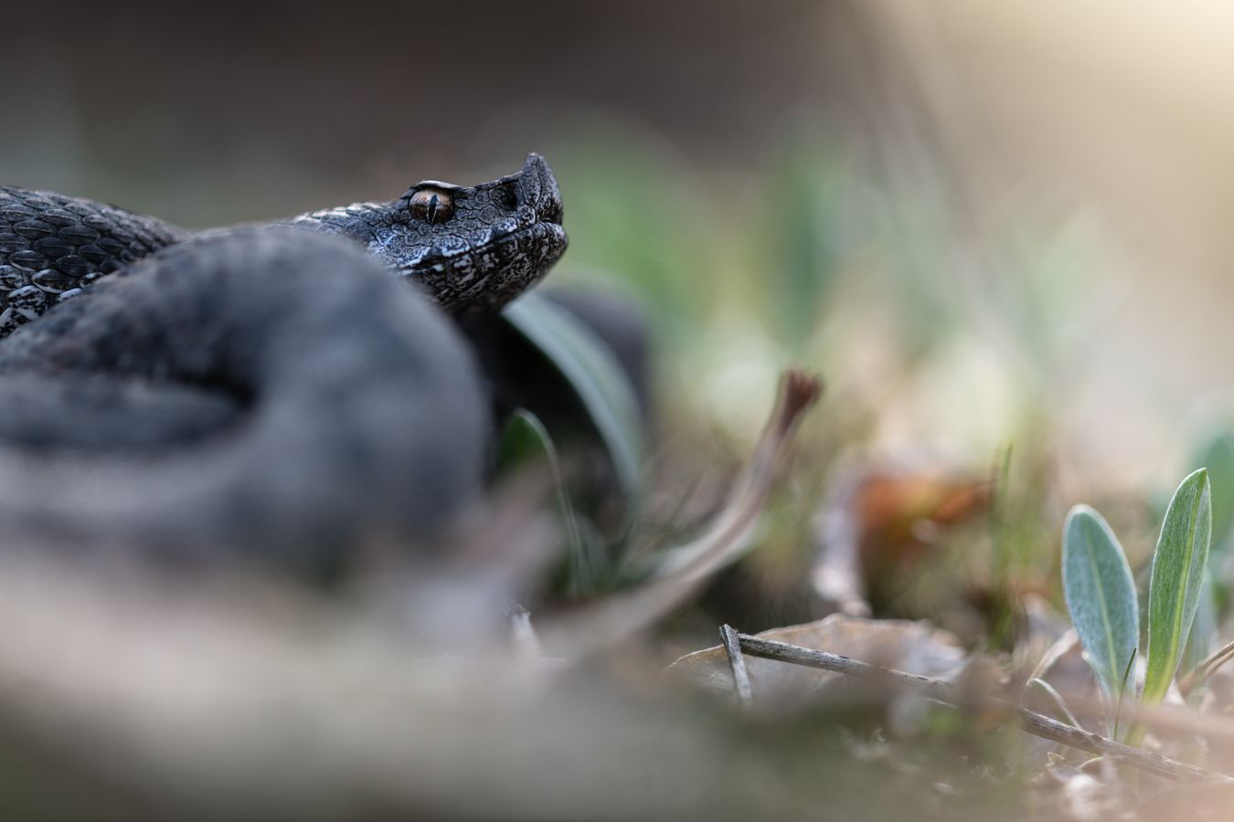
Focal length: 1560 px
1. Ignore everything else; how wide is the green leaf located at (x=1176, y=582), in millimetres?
5 millimetres.
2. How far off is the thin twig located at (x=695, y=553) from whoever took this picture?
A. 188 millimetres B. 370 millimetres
A. 188 millimetres
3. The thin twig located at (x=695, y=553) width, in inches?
0.2 inches.
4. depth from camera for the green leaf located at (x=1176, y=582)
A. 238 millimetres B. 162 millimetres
B. 162 millimetres
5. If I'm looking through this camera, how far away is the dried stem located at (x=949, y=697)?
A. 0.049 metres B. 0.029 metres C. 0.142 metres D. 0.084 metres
C. 0.142 metres
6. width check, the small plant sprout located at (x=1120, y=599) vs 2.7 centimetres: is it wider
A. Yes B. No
B. No
